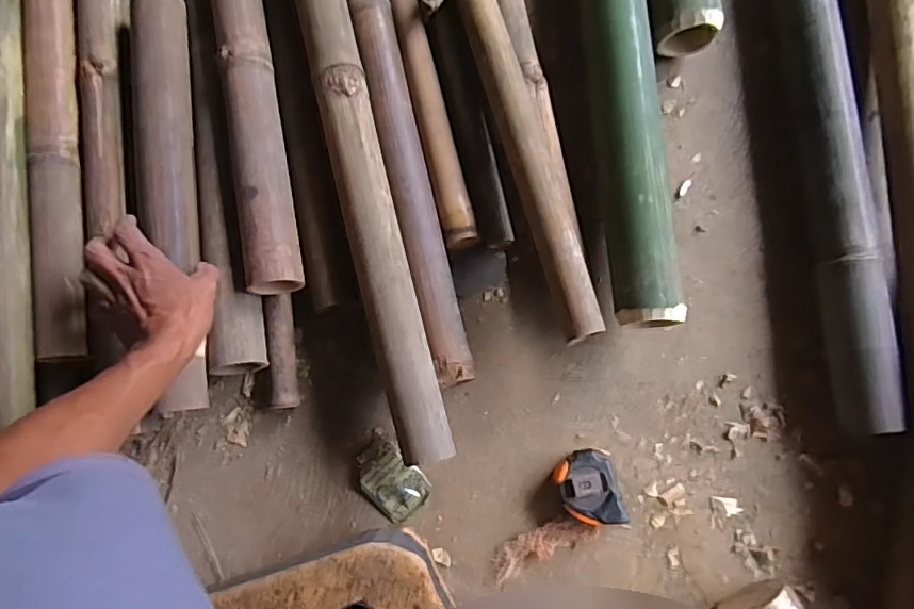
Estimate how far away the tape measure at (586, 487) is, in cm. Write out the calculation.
Endpoints: (575, 450), (599, 526)
Actual span ≈ 7.7 cm
Span in the image = sqrt((599 - 575)^2 + (526 - 450)^2) = 80 px
Focal length ≈ 600 px
Distance from the camera = focal length * actual span / span in the image = 600 * 7.7 / 80 = 57.8 cm
